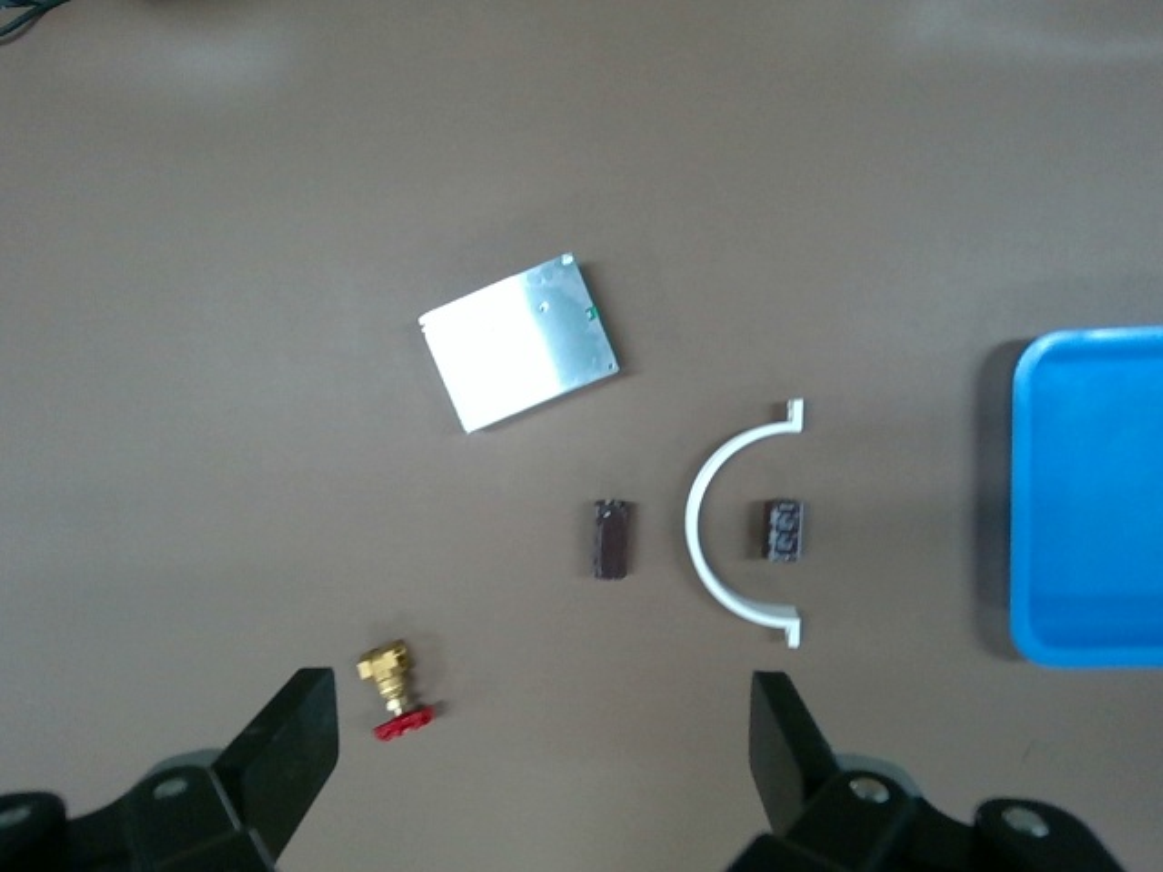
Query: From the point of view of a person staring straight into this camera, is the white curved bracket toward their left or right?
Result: left
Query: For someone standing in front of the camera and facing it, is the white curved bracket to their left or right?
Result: left
